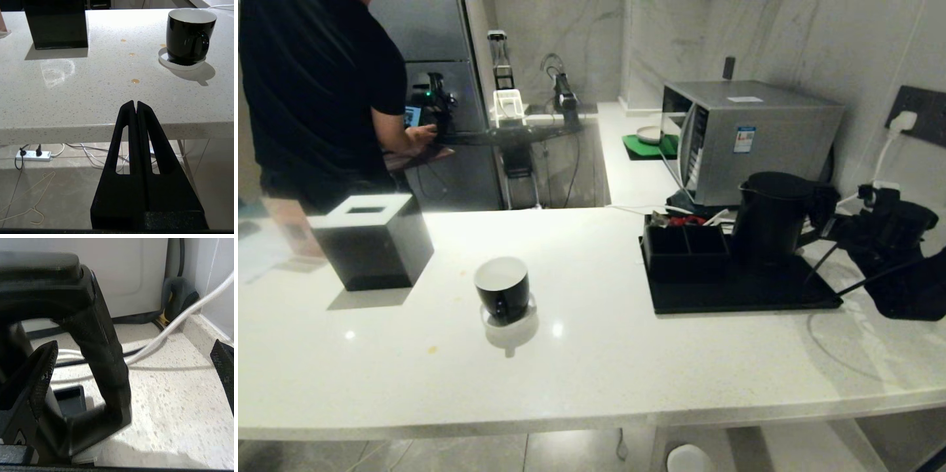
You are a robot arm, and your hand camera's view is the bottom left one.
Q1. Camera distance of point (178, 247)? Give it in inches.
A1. It's 12.5 inches away.

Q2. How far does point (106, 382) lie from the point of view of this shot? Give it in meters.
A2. Around 0.120 meters.

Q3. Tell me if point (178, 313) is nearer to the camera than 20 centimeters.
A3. no

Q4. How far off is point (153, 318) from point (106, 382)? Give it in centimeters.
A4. 28.3 centimeters

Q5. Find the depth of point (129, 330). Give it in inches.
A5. It's roughly 14.2 inches from the lens.

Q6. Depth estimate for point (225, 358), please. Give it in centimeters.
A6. Roughly 10.1 centimeters from the viewpoint.

